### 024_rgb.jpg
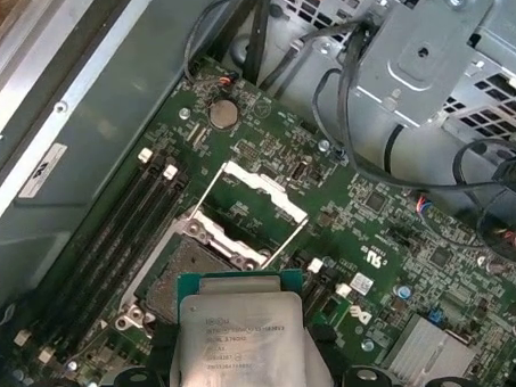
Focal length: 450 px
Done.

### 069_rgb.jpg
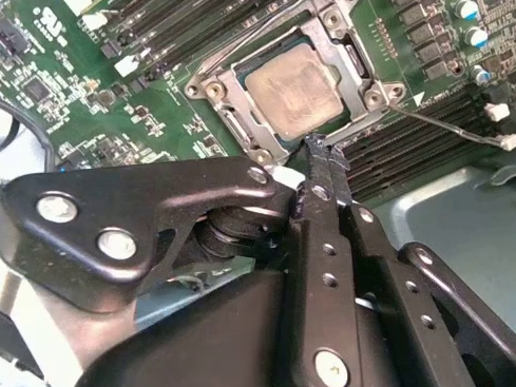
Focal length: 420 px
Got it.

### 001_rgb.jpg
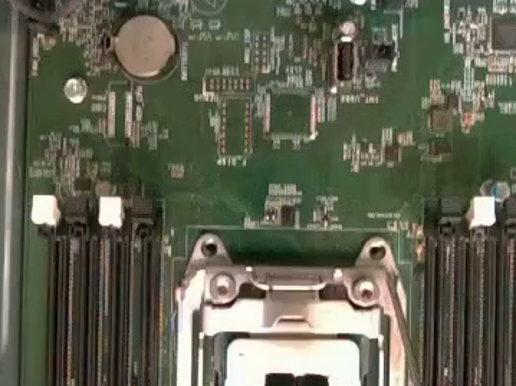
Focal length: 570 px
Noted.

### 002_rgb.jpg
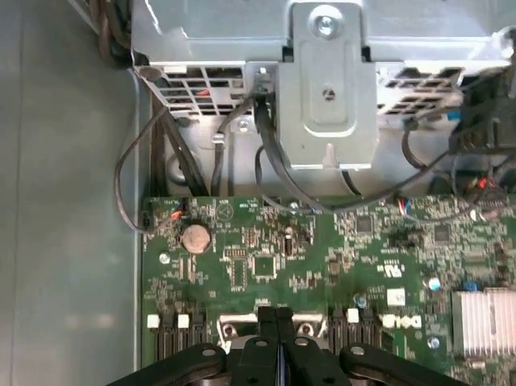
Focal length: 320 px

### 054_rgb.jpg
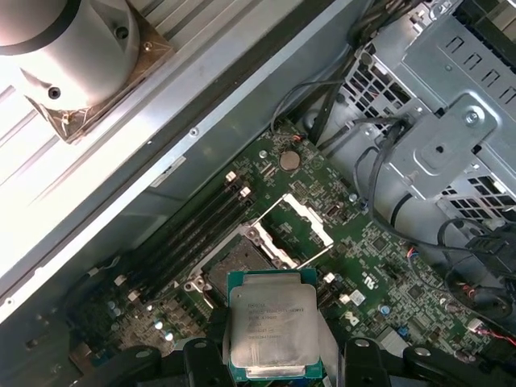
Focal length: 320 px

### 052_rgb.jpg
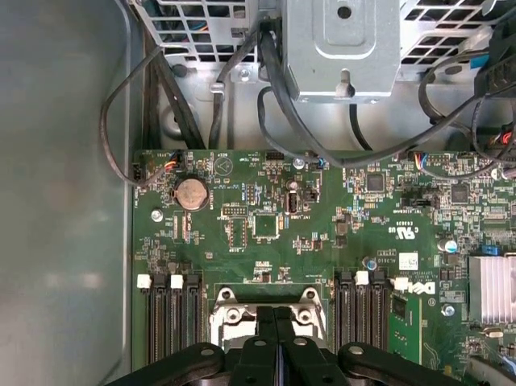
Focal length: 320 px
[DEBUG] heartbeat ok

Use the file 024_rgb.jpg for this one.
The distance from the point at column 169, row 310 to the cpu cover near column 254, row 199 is 96 millimeters.
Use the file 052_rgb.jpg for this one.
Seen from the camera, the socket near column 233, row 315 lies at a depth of 205 millimeters.
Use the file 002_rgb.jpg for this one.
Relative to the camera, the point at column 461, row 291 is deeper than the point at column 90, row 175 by 66 millimeters.
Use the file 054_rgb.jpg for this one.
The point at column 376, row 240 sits 320 millimeters from the camera.
